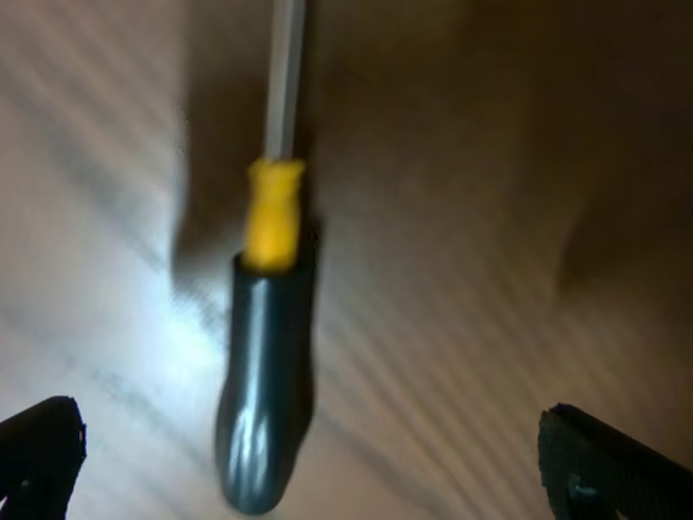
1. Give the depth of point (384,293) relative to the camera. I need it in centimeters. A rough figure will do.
around 13 centimetres
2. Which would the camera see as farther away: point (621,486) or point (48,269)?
point (48,269)
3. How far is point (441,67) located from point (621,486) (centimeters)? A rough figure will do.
around 9 centimetres
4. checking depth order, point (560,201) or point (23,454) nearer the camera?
point (23,454)
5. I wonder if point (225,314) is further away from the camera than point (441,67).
yep
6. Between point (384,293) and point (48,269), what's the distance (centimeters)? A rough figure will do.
around 9 centimetres
